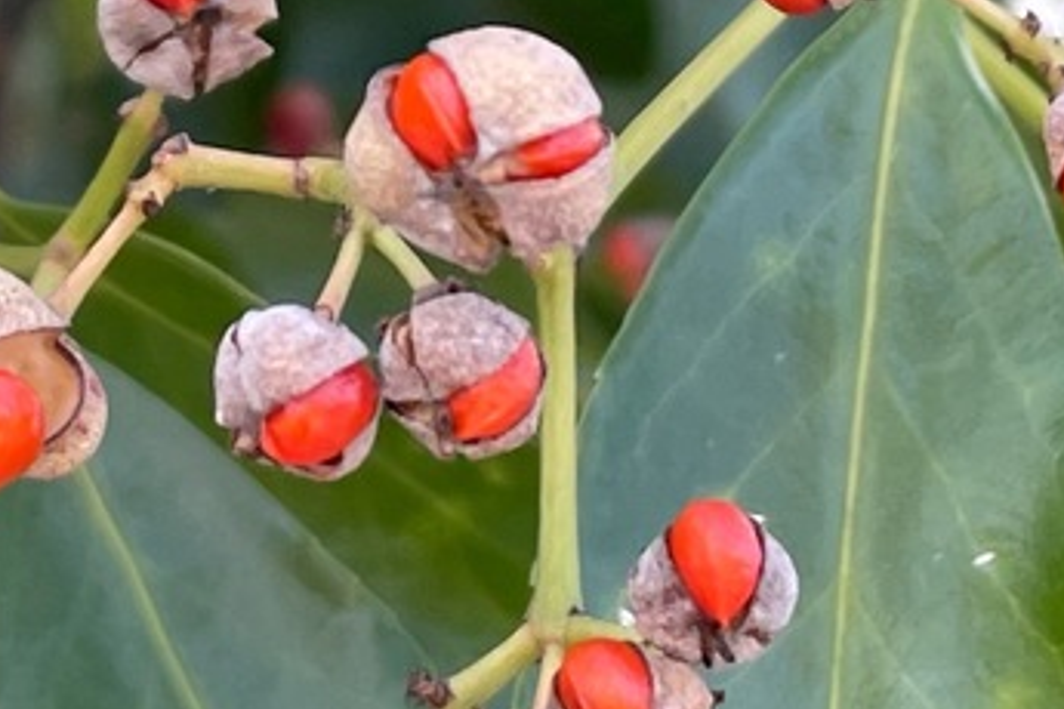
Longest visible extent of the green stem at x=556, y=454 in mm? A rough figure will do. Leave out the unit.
16

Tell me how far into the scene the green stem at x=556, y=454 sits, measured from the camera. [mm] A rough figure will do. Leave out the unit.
159

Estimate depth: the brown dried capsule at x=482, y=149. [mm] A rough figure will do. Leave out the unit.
148

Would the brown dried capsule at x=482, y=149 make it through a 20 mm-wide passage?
Yep.

